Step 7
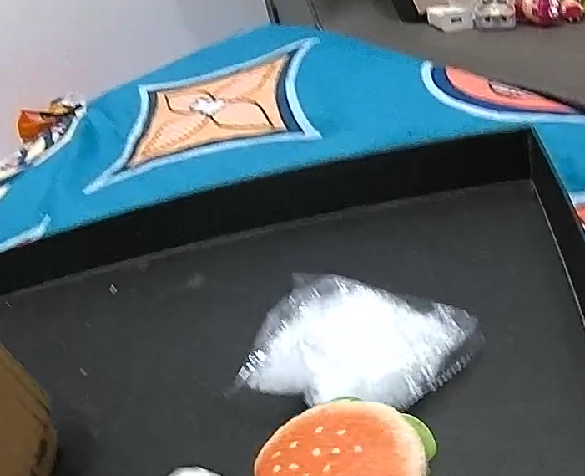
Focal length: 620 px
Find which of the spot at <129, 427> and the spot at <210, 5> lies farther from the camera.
I'd go with the spot at <210, 5>.
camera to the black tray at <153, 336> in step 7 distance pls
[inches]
Somewhere near 12.0 inches.
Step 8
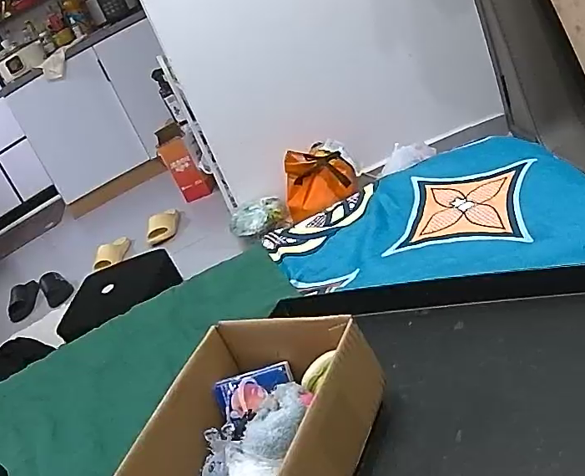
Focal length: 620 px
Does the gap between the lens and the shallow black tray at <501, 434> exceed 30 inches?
no
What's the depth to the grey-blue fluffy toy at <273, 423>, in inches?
I'd estimate 18.0 inches.
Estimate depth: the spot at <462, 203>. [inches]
That's 30.9 inches.
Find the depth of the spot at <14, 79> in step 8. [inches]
The spot at <14, 79> in step 8 sits about 102.7 inches away.
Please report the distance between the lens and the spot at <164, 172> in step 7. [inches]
17.9 inches from the camera.
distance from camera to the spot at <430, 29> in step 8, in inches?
Somewhere near 69.8 inches.
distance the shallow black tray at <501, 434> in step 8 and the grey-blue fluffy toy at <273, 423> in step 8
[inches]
About 7.2 inches.
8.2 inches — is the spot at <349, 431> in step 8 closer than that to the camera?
no
